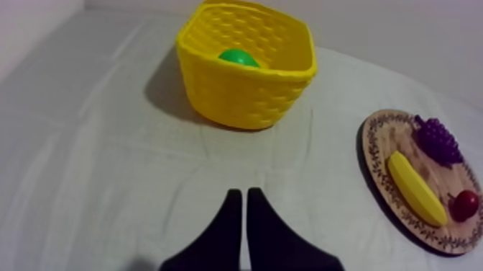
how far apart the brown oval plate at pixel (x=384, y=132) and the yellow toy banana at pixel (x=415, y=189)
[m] ~0.156 metres
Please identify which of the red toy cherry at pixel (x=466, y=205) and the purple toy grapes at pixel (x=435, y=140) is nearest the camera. the red toy cherry
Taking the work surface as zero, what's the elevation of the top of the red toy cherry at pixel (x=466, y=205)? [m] ~0.050 metres
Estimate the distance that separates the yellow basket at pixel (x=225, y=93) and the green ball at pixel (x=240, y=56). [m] ~0.119 metres
